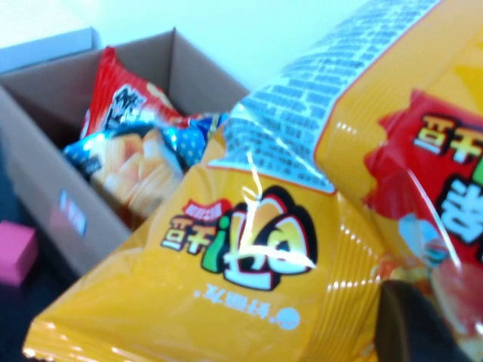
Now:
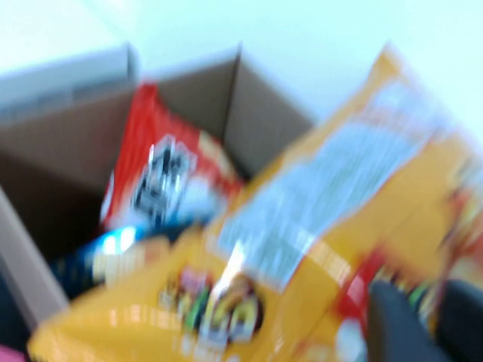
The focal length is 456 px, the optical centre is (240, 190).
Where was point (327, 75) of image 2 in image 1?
[243, 40]
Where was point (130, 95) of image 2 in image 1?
[98, 55]
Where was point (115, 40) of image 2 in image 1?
[80, 20]
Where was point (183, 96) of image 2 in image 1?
[137, 58]
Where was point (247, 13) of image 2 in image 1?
out of view
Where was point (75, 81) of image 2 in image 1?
[48, 54]
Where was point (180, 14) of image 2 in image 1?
out of view
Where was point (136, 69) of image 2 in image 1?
[99, 44]
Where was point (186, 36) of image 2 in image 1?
[138, 14]
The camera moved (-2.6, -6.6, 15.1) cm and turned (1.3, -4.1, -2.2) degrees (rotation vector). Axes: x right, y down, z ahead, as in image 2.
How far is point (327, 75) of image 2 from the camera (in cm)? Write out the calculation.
In image 1: (243, 40)
Lens distortion: small
Corrected for the turn = (243, 40) rotated by (-1.3, 4.1, 2.2) degrees = (281, 52)
Disparity in x = 281 - 327 = -46 px
Pixels from centre = 281 - 240 = 41 px
Depth = (focal length * move right - pixels from centre * move ahead) / disparity = (456 * (-2.6) - 41 * 15.1) / (-46) = (-1185.6 - 619.1) / (-46) = -1804.7 / (-46) = 39.2 cm
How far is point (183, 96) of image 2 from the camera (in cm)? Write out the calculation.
In image 1: (137, 58)
Lens distortion: small
Corrected for the turn = (137, 58) rotated by (-1.3, 4.1, 2.2) degrees = (176, 68)
Disparity in y = 68 - 96 = -28 px
Pixels from centre = 68 - 190 = -122 px
Depth = (focal length * move down - pixels from centre * move ahead) / disparity = (456 * (-6.6) - (-122) * 15.1) / (-28) = (-3009.6 - (-1842.2)) / (-28) = -1167.4 / (-28) = 41.7 cm
